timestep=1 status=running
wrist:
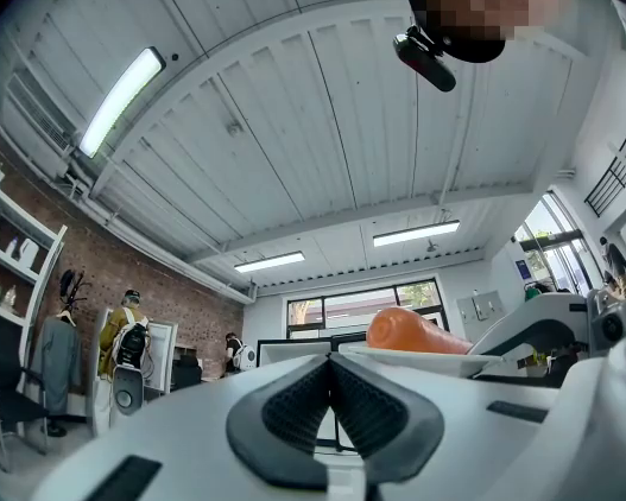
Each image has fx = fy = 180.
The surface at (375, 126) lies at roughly 143 cm from the camera.
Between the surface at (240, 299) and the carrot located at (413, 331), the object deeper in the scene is the surface at (240, 299).
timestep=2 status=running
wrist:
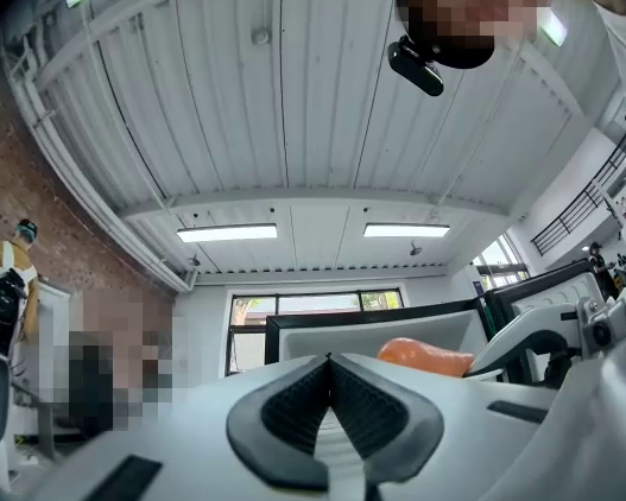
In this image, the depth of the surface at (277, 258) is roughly 306 cm.
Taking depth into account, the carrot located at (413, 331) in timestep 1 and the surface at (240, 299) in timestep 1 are 441 cm apart.
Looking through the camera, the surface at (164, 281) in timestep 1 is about 260 cm away.
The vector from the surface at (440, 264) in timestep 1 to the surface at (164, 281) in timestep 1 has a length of 529 cm.
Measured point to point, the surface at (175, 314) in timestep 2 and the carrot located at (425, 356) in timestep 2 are 409 cm apart.
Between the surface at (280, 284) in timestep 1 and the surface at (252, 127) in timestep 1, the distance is 343 cm.
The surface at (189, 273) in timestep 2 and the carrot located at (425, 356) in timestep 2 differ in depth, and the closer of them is the carrot located at (425, 356) in timestep 2.
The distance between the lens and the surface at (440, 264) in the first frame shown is 328 cm.
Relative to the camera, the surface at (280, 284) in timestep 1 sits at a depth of 428 cm.
